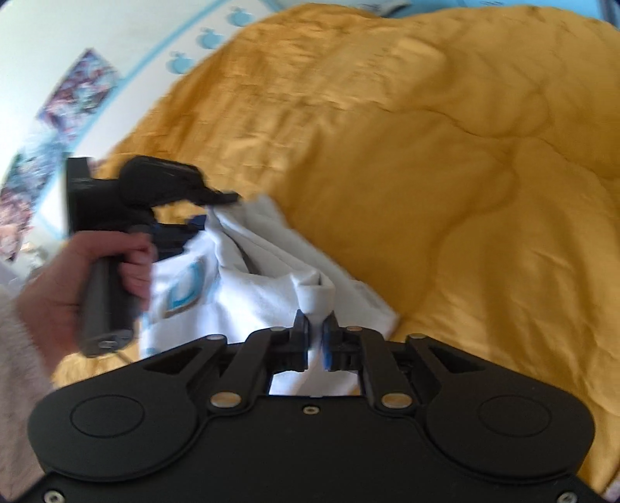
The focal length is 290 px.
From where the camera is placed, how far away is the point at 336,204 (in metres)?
0.275

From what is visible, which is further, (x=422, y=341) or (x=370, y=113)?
(x=370, y=113)

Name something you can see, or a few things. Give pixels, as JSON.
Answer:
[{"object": "white garment", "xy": [255, 305]}]

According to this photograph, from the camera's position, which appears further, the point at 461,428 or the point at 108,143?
the point at 108,143

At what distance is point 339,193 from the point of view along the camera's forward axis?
28.0 cm

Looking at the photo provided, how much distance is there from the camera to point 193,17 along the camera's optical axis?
34.51 inches

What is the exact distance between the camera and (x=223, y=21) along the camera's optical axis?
3.032ft

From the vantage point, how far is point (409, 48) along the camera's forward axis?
375 millimetres

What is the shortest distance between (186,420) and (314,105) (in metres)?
0.498

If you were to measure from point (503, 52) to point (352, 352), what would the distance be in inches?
17.11

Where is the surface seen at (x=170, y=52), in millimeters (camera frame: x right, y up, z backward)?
(-615, 865, -913)

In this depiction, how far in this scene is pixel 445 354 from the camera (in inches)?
2.98

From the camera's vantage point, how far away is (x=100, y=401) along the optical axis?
45 millimetres

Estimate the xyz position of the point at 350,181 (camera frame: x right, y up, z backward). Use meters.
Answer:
(0.038, 0.068, -0.277)

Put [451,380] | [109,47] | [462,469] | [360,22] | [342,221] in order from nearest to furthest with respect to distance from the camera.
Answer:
[462,469] < [451,380] < [342,221] < [360,22] < [109,47]

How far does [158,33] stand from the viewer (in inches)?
33.74

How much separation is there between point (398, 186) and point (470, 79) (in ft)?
0.596

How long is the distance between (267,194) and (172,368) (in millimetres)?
314
